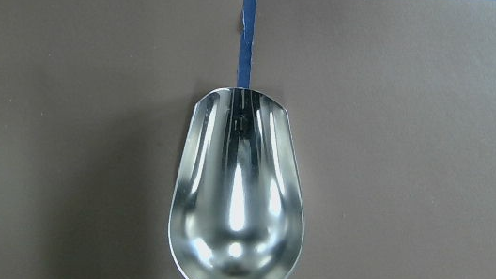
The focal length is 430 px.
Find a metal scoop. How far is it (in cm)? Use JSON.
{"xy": [236, 221], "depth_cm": 32.0}
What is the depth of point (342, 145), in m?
0.348
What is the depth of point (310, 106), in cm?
34.6
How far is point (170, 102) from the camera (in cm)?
34.3
